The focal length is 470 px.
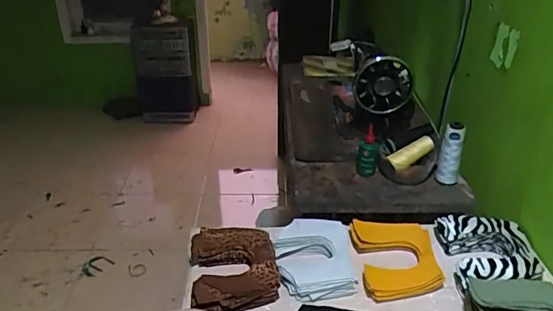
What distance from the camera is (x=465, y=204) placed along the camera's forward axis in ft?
3.365

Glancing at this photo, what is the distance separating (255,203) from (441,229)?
64.20 inches

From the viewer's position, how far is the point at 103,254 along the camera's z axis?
2.007 m

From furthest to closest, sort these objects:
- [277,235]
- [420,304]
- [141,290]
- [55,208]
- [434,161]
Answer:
[55,208], [141,290], [434,161], [277,235], [420,304]

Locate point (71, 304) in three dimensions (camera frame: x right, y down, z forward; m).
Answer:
(-0.778, 0.567, 1.796)

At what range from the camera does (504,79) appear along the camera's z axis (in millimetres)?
1026

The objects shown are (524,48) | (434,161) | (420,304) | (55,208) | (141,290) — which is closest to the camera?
(420,304)

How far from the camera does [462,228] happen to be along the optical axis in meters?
0.832

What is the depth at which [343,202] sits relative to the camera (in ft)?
3.371

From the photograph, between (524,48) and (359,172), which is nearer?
(524,48)

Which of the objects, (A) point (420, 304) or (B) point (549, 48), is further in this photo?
(B) point (549, 48)

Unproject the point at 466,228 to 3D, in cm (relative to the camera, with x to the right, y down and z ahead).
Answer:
(33.4, 12.8, 82.9)

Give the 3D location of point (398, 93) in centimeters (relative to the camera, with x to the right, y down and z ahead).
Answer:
(29.7, -15.0, 114.8)

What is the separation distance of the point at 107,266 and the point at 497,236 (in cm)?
157.5

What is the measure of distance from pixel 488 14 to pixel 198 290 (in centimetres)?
90.6

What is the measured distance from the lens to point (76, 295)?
5.981ft

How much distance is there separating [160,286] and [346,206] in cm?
107.8

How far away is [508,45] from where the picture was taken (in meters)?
0.972

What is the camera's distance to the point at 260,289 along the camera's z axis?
28.55 inches

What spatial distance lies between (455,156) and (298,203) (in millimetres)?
356

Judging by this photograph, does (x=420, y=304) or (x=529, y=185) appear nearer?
(x=420, y=304)

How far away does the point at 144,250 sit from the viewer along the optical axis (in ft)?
6.578

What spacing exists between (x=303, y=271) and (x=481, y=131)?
1.937 ft
